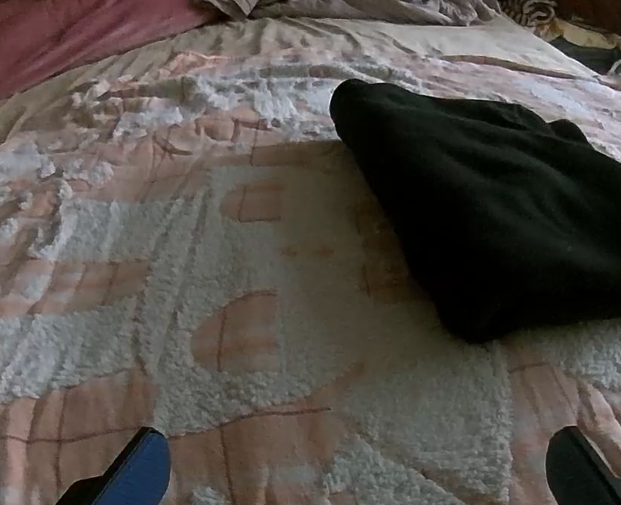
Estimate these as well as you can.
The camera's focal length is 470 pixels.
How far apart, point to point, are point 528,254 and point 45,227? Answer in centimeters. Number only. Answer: 31.4
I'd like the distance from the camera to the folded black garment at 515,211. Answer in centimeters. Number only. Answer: 21.6
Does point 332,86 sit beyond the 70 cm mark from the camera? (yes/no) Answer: No.
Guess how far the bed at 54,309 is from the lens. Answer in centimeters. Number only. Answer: 24.4
